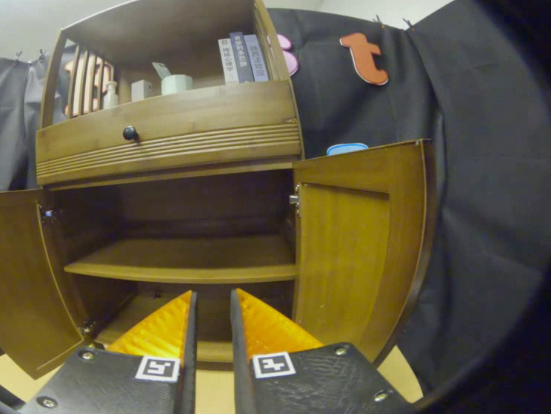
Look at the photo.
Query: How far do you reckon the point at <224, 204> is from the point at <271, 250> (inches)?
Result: 10.5 in or so.
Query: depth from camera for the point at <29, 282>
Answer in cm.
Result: Close to 27.6 cm.
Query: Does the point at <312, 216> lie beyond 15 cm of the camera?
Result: yes
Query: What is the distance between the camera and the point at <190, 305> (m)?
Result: Approximately 0.119 m.
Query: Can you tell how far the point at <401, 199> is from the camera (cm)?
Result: Its depth is about 14.3 cm.
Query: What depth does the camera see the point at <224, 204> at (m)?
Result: The camera is 0.765 m from the point at <224, 204>.
